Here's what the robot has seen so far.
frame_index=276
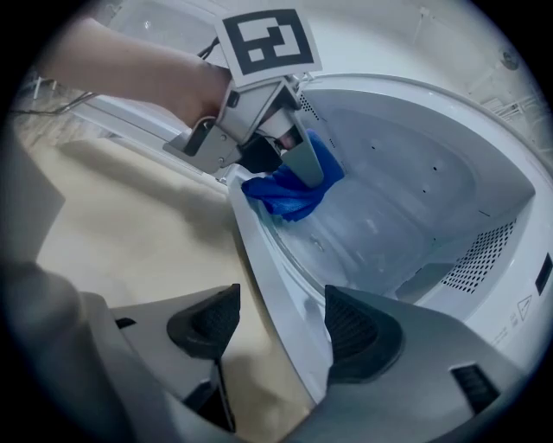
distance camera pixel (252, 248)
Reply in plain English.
Depth: 0.134m.
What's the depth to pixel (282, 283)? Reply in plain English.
That's 0.102m.
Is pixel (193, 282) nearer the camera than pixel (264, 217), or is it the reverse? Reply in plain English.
I'd say pixel (193, 282).
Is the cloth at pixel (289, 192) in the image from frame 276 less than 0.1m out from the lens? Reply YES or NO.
NO
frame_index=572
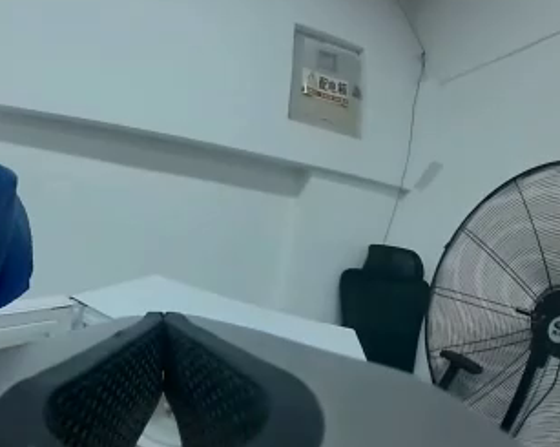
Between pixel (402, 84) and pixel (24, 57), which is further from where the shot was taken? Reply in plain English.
Pixel (402, 84), by depth.
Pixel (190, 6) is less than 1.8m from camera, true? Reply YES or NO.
YES
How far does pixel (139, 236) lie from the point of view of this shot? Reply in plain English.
Around 1.189m.
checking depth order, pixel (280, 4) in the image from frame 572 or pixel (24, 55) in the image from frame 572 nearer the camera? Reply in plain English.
Pixel (24, 55) in the image from frame 572, it seems.
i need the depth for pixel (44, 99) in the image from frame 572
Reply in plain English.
The camera is 0.788m from pixel (44, 99) in the image from frame 572.
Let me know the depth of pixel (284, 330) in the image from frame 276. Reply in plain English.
That's 0.086m.
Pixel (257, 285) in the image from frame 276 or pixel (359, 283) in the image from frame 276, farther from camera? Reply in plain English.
Pixel (359, 283) in the image from frame 276, I'd say.
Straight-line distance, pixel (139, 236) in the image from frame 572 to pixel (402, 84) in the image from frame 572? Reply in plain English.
That's roughly 1.785m.
